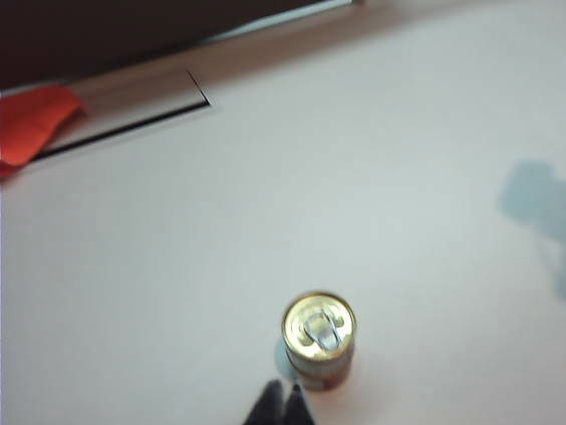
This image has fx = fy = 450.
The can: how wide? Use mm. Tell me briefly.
The breadth of the can is about 49 mm.

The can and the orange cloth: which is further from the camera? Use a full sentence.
Between the can and the orange cloth, the object deeper in the scene is the orange cloth.

